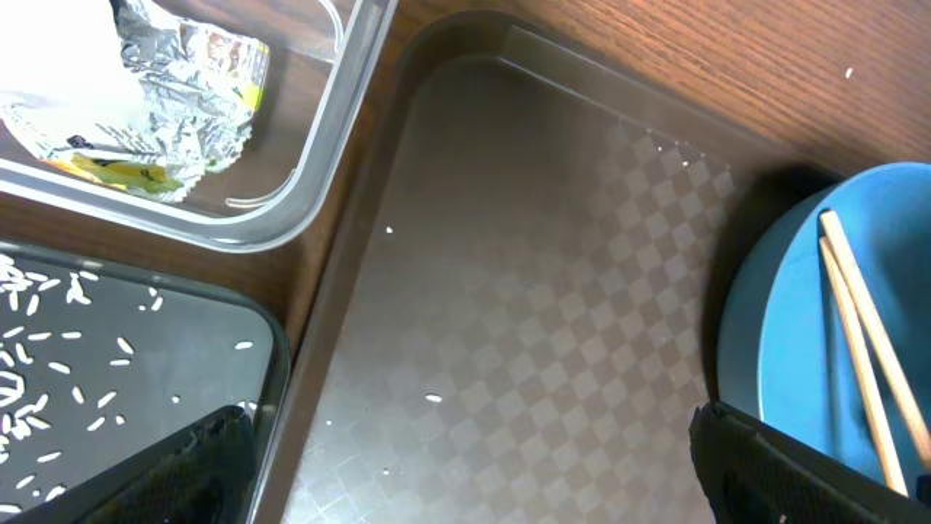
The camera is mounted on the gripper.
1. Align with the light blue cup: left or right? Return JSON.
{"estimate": "right"}
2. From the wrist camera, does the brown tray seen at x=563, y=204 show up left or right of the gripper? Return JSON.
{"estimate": "right"}
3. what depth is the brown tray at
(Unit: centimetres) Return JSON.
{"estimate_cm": 23.0}
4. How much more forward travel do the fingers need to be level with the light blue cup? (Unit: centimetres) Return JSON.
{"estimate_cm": 13.8}
